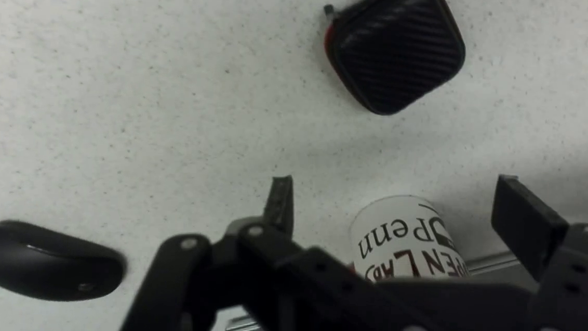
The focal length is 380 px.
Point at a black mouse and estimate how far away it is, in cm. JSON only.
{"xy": [47, 265], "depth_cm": 30.1}
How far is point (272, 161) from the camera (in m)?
0.292
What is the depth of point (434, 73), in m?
0.235
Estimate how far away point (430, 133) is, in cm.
28.9
